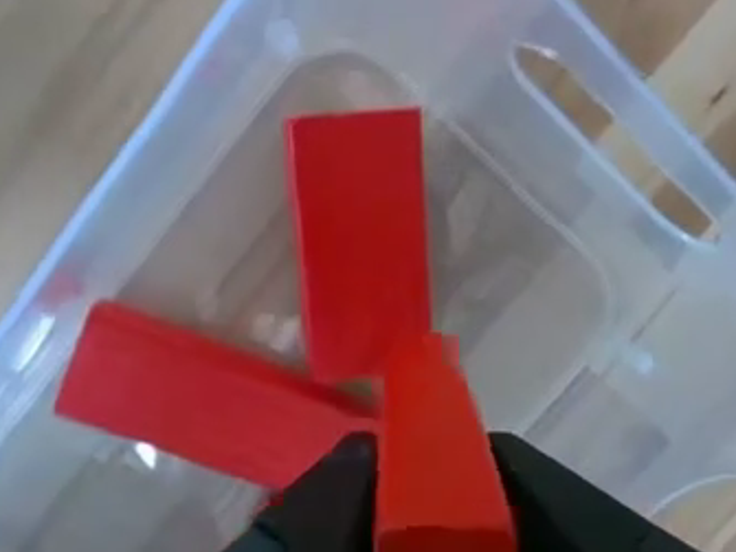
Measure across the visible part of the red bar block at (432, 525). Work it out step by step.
Physical size ≈ 1.4 cm
Opposite edges: (376, 525), (513, 525)
Size in the image = 513 − 376 = 137 px
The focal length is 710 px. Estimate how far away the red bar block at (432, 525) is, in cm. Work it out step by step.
Depth = focal length × physical size / size in the image = 710 × 1.4 / 137 = 7.3 cm
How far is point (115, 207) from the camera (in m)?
0.18
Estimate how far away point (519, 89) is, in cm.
18.5
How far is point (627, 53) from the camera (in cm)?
18.6
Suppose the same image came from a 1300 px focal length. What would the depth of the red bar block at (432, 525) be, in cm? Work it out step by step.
Depth = focal length × physical size / size in the image = 1300 × 1.4 / 137 = 13.3 cm
